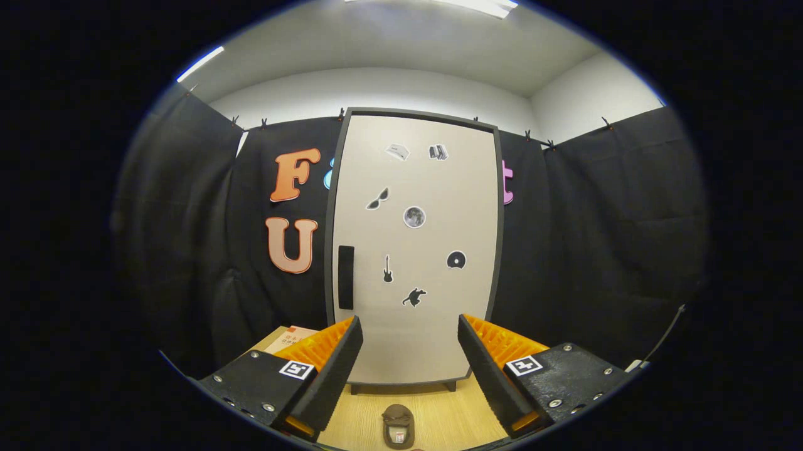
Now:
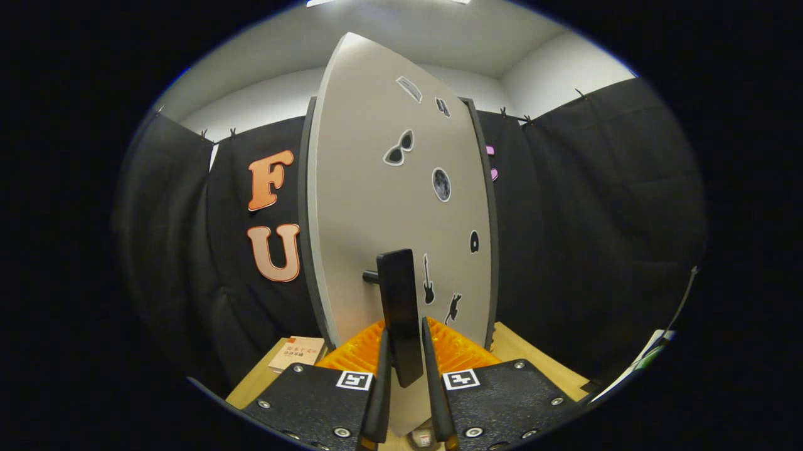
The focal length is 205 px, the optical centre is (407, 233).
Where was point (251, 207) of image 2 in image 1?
[273, 197]
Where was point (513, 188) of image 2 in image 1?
[525, 213]
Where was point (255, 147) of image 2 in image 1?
[284, 140]
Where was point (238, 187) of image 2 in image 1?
[263, 177]
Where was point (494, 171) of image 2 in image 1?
[509, 194]
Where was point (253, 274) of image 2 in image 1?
[264, 261]
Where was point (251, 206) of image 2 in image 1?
[273, 197]
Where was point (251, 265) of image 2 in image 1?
[264, 253]
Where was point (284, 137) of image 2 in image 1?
[313, 135]
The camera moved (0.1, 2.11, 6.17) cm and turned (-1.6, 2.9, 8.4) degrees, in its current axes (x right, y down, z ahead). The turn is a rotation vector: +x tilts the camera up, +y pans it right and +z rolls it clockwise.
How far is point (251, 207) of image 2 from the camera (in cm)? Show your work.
Match in image 1: (273, 197)
Lens distortion: too large to triangulate
Estimated depth ≈ 77.2 cm
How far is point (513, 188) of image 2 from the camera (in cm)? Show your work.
Match in image 1: (525, 213)
Lens distortion: too large to triangulate
Estimated depth ≈ 96.3 cm
